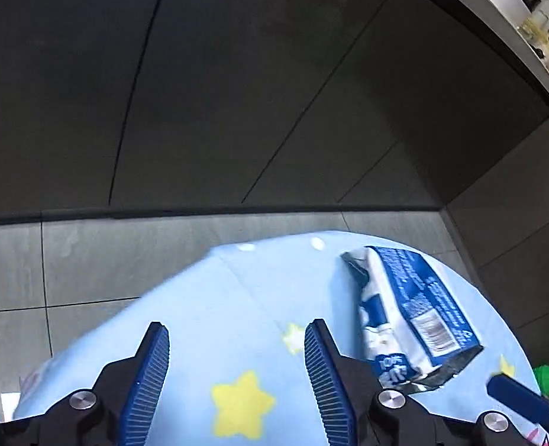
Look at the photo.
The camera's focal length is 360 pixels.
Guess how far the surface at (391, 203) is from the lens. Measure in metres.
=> Roughly 1.283 m.
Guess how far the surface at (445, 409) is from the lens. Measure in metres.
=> Roughly 0.241 m.
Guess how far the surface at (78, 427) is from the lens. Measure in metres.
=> Roughly 0.059 m.
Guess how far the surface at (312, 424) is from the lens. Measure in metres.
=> Roughly 0.189 m.
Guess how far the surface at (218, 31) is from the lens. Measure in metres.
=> Roughly 0.478 m.
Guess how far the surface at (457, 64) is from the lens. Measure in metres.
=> Roughly 0.696 m.
